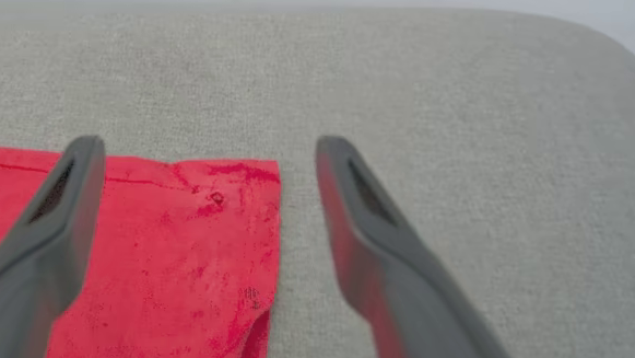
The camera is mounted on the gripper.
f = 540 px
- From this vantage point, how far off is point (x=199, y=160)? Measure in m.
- 0.303 m.
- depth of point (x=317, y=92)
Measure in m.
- 0.367 m.
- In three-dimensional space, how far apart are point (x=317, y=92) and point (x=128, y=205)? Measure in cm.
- 15.2 cm.
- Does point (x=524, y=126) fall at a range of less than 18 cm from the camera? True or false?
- False.
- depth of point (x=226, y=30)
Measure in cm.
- 41.2 cm.
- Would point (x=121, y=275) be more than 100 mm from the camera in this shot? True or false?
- True.
